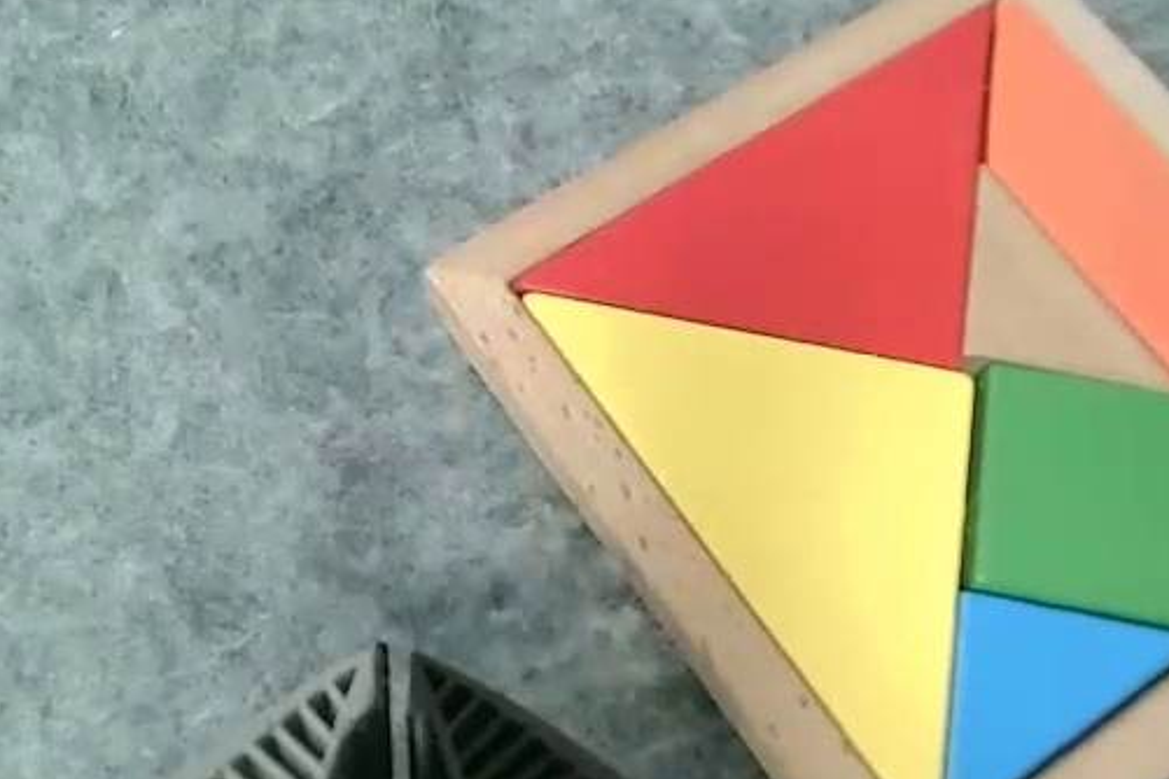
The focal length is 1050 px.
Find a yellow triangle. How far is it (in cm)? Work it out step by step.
Position in the image: (813, 460)
Edge pixels: (725, 570), (971, 386)
Apparent span = sqrt((971 - 725)**2 + (570 - 386)**2) = 307 px
True span ~ 4.7 cm
Depth = focal length * true span / apparent span = 1050 * 4.7 / 307 = 16.1 cm
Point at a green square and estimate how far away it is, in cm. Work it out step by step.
Position in the image: (1097, 476)
Edge pixels: (1082, 609), (1121, 386)
Apparent span = sqrt((1121 - 1082)**2 + (609 - 386)**2) = 226 px
True span ~ 3.4 cm
Depth = focal length * true span / apparent span = 1050 * 3.4 / 226 = 15.8 cm
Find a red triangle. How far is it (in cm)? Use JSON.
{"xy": [822, 232], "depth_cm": 16.5}
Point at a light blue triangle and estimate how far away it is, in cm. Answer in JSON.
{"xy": [1041, 670], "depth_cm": 14.6}
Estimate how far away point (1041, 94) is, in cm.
17.1
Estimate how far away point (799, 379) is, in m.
0.158
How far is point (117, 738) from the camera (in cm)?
15.4
